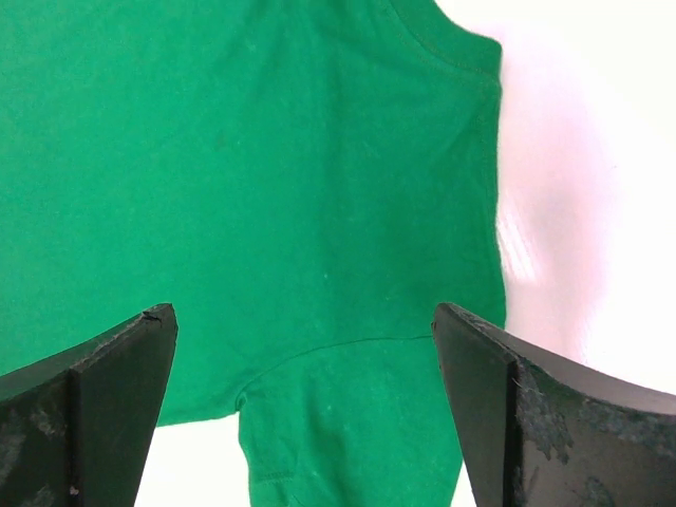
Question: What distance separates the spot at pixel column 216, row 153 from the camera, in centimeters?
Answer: 33.2

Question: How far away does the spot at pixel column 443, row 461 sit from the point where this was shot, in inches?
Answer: 10.5

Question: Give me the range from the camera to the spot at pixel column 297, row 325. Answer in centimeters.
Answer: 30.6

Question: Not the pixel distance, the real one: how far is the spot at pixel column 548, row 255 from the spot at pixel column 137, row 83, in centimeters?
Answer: 33.1

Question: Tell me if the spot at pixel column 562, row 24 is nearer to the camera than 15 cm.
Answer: No

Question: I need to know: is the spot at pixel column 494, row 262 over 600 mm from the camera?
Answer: No

